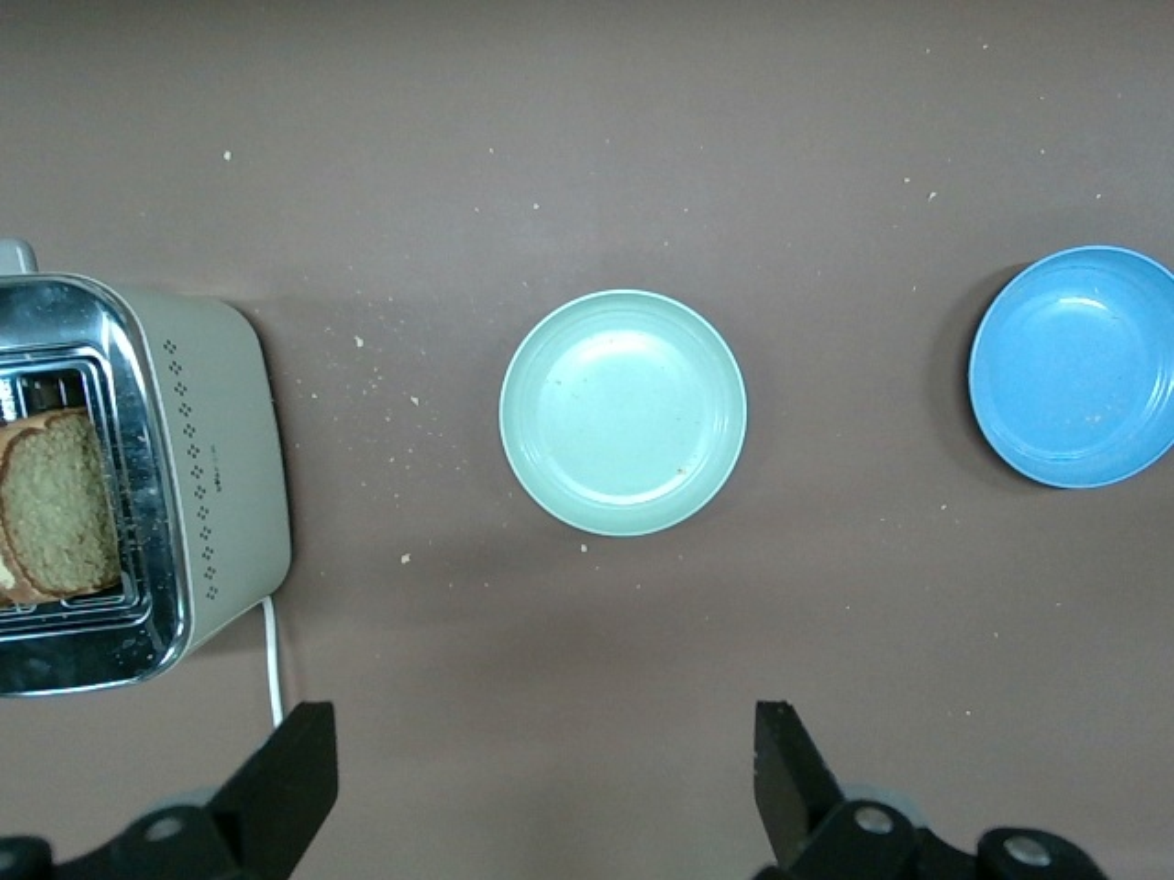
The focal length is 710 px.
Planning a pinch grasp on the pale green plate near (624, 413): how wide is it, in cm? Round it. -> It's about 20 centimeters across.
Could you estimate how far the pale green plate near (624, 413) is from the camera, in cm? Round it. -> It's 59 centimeters away.
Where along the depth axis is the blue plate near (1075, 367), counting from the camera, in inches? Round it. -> Estimated at 23 inches.
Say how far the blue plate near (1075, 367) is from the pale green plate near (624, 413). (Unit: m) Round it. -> I get 0.38 meters.
